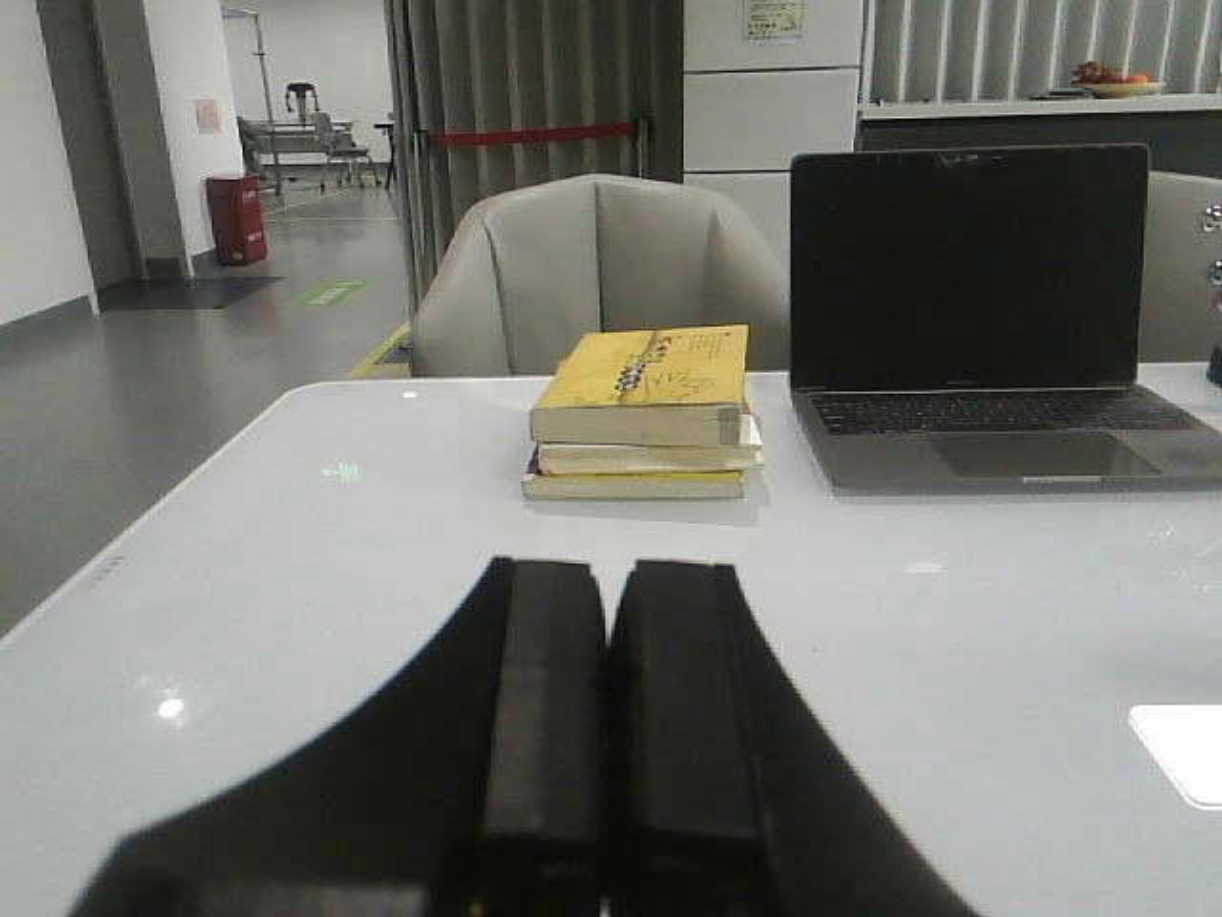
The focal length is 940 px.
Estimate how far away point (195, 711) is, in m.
0.443
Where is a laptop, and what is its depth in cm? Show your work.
Pixel: (965, 281)
Edges: (791, 326), (1137, 316)
Size in pixels = sqrt((1137 - 791)**2 + (326 - 316)**2) = 346 px
True size ~ 28.8 cm
Depth = focal length * true size / size in pixels = 940 * 28.8 / 346 = 78.2 cm
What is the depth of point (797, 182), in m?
0.795
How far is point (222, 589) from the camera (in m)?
0.552
